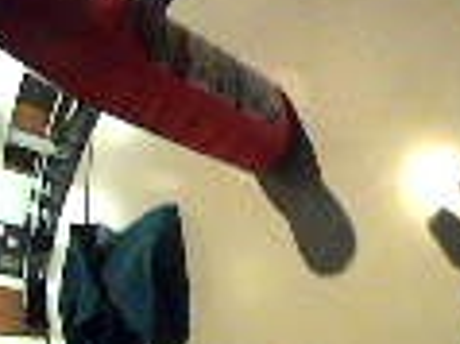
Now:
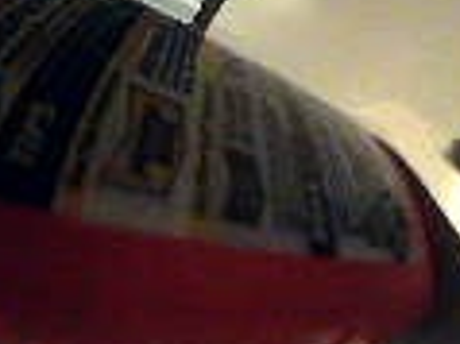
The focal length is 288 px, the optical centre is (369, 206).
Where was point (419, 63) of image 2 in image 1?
[266, 39]
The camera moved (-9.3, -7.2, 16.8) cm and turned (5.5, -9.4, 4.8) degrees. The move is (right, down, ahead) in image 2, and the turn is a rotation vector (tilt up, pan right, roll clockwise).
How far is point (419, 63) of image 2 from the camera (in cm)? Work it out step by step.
In image 1: (266, 39)
Lens distortion: too large to triangulate
Depth by eye: about 11.5 cm
